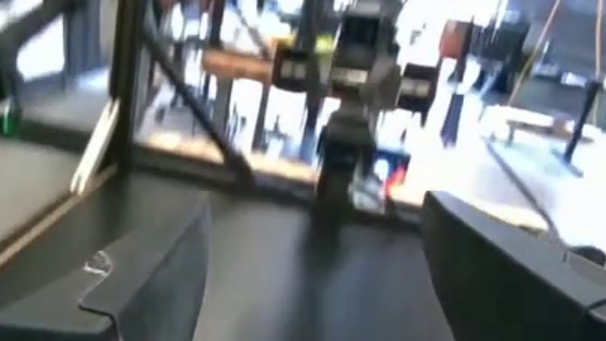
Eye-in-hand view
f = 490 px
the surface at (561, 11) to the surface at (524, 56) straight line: 0.5 m
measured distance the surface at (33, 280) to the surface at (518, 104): 4.5 m
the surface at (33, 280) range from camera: 0.5 m
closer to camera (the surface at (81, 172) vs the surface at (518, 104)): The surface at (81, 172)
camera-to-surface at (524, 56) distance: 4.2 m
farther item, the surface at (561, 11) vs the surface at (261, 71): The surface at (561, 11)
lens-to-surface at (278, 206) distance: 0.8 m
